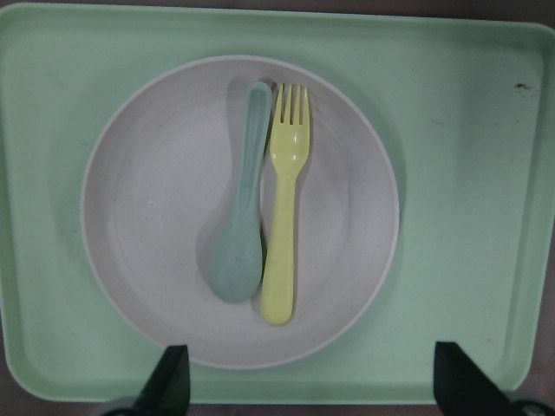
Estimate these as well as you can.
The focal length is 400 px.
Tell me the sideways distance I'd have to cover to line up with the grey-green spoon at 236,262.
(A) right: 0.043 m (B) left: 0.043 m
B

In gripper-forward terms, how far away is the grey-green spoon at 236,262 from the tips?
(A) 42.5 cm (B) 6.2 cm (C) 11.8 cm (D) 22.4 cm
C

